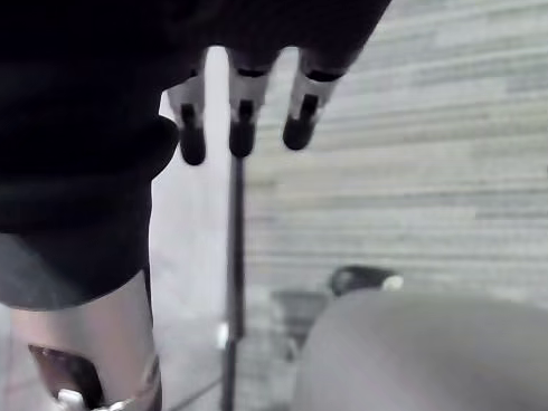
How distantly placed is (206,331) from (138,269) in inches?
19.73

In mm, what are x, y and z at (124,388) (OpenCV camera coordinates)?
(-53, 64, 114)

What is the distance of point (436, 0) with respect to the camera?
599mm

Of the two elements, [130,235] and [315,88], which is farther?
[315,88]

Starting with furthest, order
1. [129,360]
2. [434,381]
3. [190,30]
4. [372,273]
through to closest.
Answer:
[372,273] → [434,381] → [129,360] → [190,30]

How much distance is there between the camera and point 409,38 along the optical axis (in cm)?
60.4

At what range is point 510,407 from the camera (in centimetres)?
12.8

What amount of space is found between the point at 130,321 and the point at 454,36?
26.32 inches

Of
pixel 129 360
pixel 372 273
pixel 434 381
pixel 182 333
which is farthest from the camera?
pixel 372 273

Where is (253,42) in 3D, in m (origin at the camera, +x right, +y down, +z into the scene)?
(-0.004, -0.032, 0.067)

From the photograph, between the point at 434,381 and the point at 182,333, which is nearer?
the point at 434,381

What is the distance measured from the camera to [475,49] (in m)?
0.569

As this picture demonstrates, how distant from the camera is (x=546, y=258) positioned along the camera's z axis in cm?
50.1

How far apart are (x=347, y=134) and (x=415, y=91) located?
127mm

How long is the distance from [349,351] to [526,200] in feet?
1.518

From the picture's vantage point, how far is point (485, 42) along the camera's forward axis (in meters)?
0.566

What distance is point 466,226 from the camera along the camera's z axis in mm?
536

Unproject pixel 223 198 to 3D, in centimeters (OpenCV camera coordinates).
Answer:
(-9.2, -1.4, 60.0)

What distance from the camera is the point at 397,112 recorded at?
0.592 metres

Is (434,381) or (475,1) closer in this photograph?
(434,381)

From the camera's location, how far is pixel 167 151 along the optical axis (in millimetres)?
66

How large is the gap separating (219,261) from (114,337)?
49.7 centimetres
